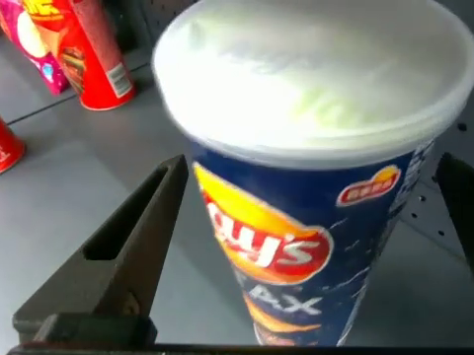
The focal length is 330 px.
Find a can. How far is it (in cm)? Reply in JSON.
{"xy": [70, 20], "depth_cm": 30.4}
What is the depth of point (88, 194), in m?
0.303
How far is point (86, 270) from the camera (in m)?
0.073
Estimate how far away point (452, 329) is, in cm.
22.8
